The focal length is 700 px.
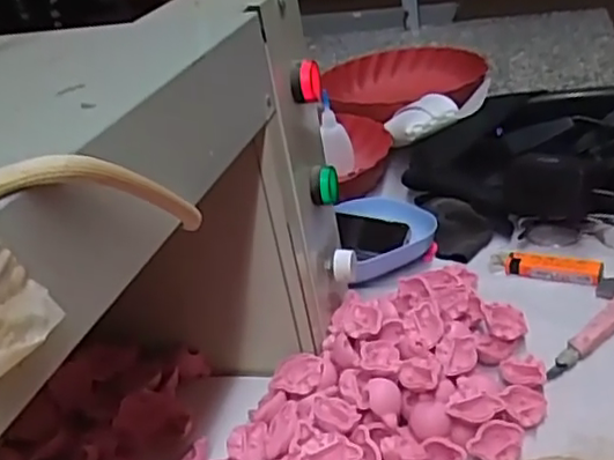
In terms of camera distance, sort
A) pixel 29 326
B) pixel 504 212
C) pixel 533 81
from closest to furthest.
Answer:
1. pixel 29 326
2. pixel 504 212
3. pixel 533 81

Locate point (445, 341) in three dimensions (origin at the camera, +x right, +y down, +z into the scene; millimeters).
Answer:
(99, 80, 495)

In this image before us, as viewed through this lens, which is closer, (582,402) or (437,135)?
(582,402)

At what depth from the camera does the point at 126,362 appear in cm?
52.1

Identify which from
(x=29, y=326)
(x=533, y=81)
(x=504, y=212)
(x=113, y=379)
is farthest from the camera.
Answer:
(x=533, y=81)

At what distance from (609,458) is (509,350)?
11.4cm

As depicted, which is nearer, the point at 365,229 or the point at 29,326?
the point at 29,326

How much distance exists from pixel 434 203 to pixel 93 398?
14.63 inches

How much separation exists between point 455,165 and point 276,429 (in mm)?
400

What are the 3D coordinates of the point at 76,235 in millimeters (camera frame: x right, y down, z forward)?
(-81, 2, 252)

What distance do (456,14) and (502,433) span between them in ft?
4.426

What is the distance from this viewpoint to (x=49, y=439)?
1.556 ft

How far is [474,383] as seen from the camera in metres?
0.470

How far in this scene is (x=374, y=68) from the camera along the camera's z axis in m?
1.113

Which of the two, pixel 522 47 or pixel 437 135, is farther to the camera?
pixel 522 47

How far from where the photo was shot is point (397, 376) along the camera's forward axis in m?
0.472

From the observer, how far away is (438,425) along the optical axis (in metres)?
0.445

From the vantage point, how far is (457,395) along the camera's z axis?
45.6 cm

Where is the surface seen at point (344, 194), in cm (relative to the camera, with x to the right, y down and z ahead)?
(3.9, -3.7, 73.5)

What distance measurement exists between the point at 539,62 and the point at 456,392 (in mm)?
790

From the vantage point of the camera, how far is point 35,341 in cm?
22.5

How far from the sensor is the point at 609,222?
635 mm

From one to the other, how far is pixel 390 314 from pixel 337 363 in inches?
2.45
